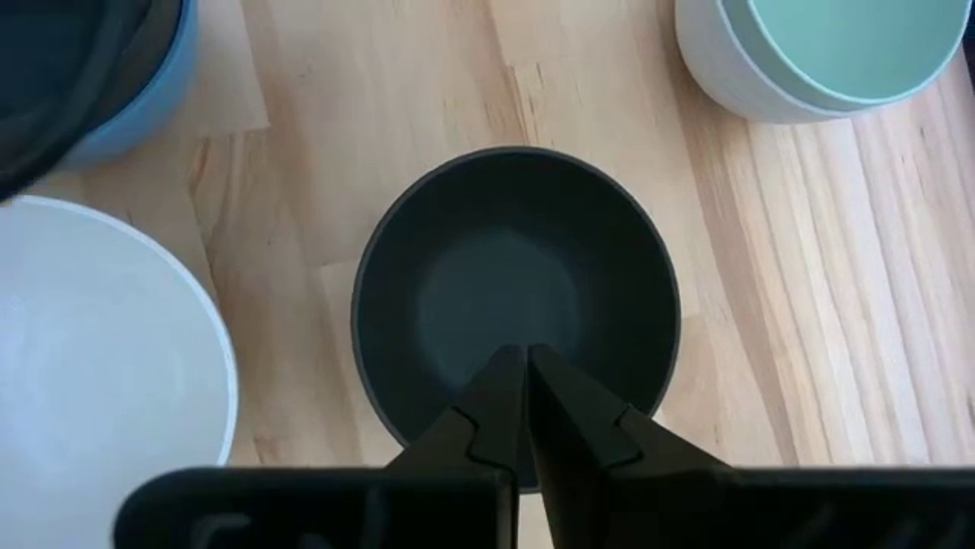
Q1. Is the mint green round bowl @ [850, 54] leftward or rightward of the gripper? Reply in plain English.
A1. Relative to the end effector, the mint green round bowl @ [850, 54] falls on the right.

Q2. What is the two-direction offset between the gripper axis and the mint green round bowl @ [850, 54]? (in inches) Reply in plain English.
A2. In the tool frame, pointing the fingers straight at the mint green round bowl @ [850, 54] calls for a shift of 8.3 inches right and 3.1 inches up.

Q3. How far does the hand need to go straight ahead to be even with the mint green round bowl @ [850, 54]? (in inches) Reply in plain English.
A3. The along-axis distance from the fingertips to the mint green round bowl @ [850, 54] works out to 9.1 inches.

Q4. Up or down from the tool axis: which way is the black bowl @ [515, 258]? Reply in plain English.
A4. For pointing at the black bowl @ [515, 258], the required vertical shift in the gripper's frame is down.

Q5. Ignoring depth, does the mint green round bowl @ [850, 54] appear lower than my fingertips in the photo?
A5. No.

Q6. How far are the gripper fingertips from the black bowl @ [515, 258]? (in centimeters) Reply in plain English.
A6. The gap between the jaw tips and the black bowl @ [515, 258] is about 16.5 centimeters.

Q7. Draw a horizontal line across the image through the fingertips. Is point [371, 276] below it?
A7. No.

